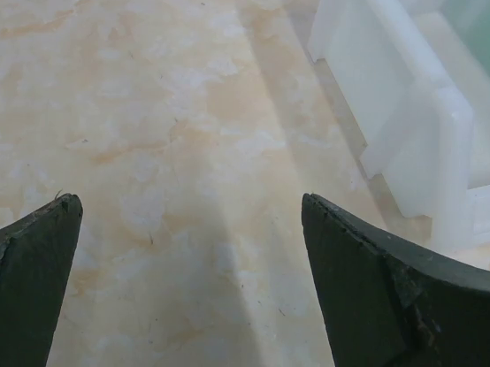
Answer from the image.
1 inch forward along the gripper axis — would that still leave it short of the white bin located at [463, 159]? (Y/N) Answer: N
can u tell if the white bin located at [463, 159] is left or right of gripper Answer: My answer: right.
